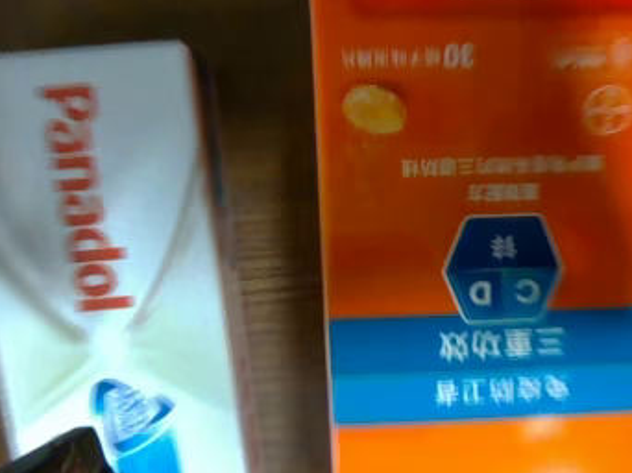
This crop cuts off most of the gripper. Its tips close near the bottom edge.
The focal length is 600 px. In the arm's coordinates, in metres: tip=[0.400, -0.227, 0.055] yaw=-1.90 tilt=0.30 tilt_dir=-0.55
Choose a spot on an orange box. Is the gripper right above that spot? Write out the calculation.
Orange box: pixel (496, 56)
Going straight down, the gripper lands at: (385, 403)
Gap right in the image ≈ 0.020 m
Gap up in the image ≈ 0.066 m
Image right, in the arm's axes = (cos(yaw), sin(yaw)) = (cos(-1.90), sin(-1.90)) = (-0.323, -0.946)
Image up, in the arm's axes = (-sin(yaw), cos(yaw)) = (0.946, -0.323)
Move = gap right × image right + gap up × image up = 0.020 × (-0.323, -0.946) + 0.066 × (0.946, -0.323) = (0.056, -0.040) m
Goal = tip + move = (0.400, -0.227) + (0.056, -0.040) = (0.456, -0.267) m
Distance to move = √(0.056² + (-0.040)²) = 0.069 m
Lined up (within 0.02 m)? 0.069 ≥ 0.02, so no
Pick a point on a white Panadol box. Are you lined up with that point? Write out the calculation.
White Panadol box: pixel (80, 163)
Going straight down, the gripper lands at: (385, 403)
Gap right in the image ≈ -0.061 m
Gap up in the image ≈ 0.047 m
Image right, in the arm's axes = (cos(yaw), sin(yaw)) = (cos(-1.90), sin(-1.90)) = (-0.323, -0.946)
Image up, in the arm's axes = (-sin(yaw), cos(yaw)) = (0.946, -0.323)
Move = gap right × image right + gap up × image up = -0.061 × (-0.323, -0.946) + 0.047 × (0.946, -0.323) = (0.064, 0.043) m
Goal = tip + move = (0.400, -0.227) + (0.064, 0.043) = (0.464, -0.184) m
Distance to move = √(0.064² + 0.043²) = 0.077 m
Lined up (within 0.02 m)? 0.077 ≥ 0.02, so no
